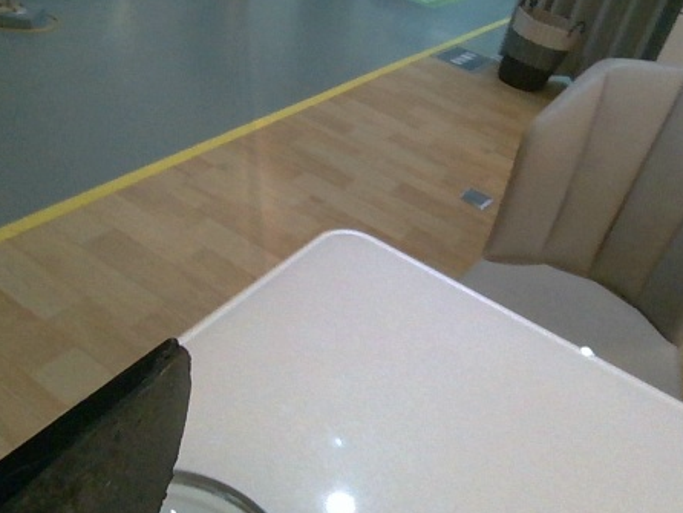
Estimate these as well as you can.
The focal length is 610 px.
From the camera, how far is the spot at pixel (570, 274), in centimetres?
133.4

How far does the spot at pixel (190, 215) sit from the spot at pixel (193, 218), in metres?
0.021

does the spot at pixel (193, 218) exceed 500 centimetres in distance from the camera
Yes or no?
no

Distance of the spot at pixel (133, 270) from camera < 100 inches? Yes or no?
yes

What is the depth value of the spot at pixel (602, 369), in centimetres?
67.3

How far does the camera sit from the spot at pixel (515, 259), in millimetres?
1341

